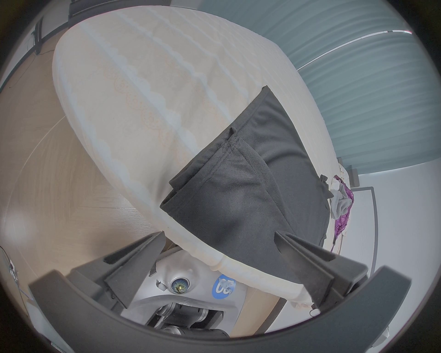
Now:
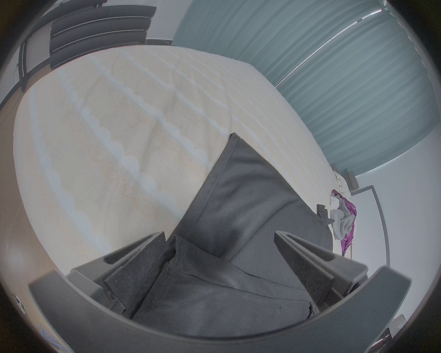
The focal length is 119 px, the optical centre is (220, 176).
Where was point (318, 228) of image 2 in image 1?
[319, 193]
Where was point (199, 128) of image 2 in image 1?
[242, 75]
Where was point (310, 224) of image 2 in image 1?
[314, 183]
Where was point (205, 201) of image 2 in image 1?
[248, 118]
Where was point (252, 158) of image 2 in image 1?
[277, 107]
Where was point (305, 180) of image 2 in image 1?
[313, 149]
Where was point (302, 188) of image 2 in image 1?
[310, 152]
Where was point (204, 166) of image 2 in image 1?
[246, 99]
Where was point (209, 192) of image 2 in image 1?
[250, 114]
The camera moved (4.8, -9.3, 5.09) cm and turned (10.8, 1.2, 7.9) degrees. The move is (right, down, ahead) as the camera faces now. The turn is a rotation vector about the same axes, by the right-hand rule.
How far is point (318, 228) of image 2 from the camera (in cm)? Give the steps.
Match in image 1: (319, 193)
Lens distortion: too large to triangulate
Estimated depth ≈ 29.4 cm
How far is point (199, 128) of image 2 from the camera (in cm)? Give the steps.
Match in image 1: (242, 75)
Lens distortion: too large to triangulate
Estimated depth ≈ 18.4 cm
